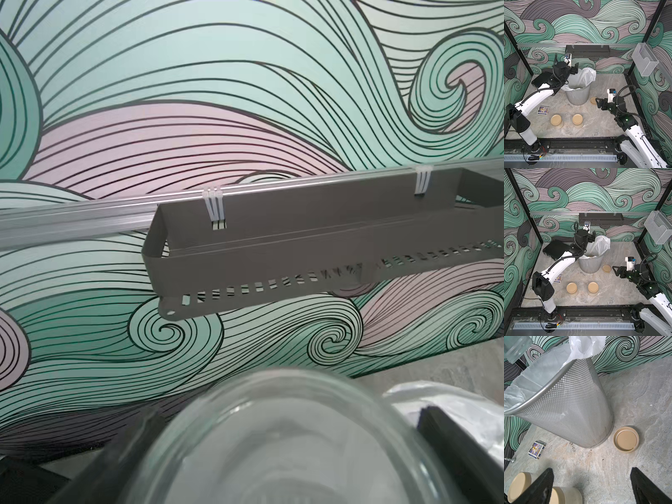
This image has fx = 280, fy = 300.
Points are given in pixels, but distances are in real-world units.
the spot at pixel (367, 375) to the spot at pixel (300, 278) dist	443mm.
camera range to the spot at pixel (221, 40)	306mm.
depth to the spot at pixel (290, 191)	345mm.
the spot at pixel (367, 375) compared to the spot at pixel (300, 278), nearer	The spot at pixel (300, 278).
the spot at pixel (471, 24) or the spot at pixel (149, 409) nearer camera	The spot at pixel (471, 24).
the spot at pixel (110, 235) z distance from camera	389mm.
